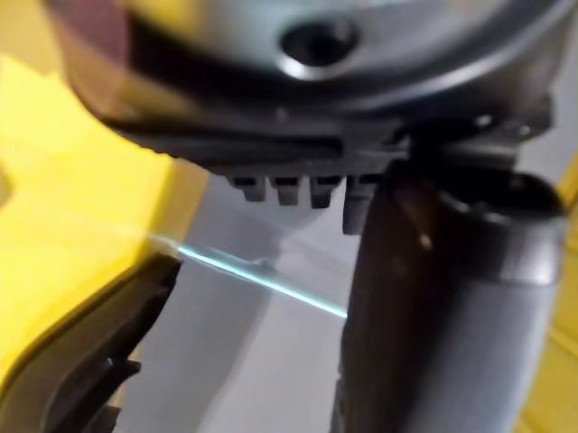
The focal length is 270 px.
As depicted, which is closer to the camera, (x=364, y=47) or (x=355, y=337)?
(x=364, y=47)

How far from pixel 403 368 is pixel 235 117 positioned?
61 mm

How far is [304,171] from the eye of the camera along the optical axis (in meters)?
0.075

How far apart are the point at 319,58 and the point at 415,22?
0.051 feet

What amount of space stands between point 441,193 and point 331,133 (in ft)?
0.077

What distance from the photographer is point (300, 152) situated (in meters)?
0.060

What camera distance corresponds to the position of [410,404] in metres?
0.058

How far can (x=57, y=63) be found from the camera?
5.51 inches

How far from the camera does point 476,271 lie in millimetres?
46

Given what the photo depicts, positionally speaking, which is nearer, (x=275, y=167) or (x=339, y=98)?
(x=339, y=98)

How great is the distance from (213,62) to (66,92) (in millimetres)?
171

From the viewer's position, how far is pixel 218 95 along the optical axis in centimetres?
4.7

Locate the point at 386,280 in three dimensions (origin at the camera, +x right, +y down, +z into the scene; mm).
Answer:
(19, 11, 61)

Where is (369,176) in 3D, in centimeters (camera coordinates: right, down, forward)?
(2.6, -2.1, 10.3)

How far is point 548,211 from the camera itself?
45 mm

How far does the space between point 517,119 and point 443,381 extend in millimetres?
52

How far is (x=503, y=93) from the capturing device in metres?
0.047

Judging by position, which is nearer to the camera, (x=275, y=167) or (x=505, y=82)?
(x=505, y=82)

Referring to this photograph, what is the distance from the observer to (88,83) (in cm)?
4.9

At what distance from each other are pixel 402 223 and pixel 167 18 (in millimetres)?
54

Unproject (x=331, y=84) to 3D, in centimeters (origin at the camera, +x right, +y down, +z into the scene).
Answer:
(0.5, -2.5, 4.6)
